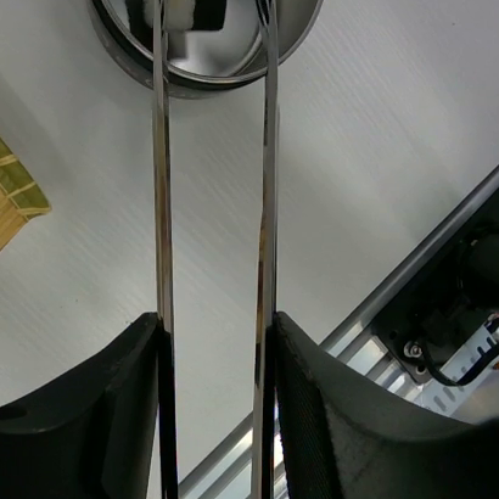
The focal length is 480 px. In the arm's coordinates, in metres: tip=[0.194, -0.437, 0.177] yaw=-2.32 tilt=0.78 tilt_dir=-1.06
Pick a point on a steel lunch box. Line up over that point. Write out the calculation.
Steel lunch box: at (300, 18)
Where the gripper would land: (145, 259)
Gap right in the picture ≈ 0.075 m
Gap up in the picture ≈ 0.130 m
Picture right, in the arm's axes = (cos(yaw), sin(yaw)) = (cos(-2.32), sin(-2.32)) = (-0.681, -0.732)
Picture up, in the arm's axes = (-sin(yaw), cos(yaw)) = (0.732, -0.681)
Move = gap right * picture right + gap up * picture up = 0.075 * (-0.681, -0.732) + 0.130 * (0.732, -0.681) = (0.044, -0.143) m
Target = tip + move = (0.194, -0.437) + (0.044, -0.143) = (0.238, -0.580) m
Length of the move = sqrt(0.044^2 + (-0.143)^2) = 0.150 m
Already lined up (within 0.02 m)? 0.150 >= 0.02, so no
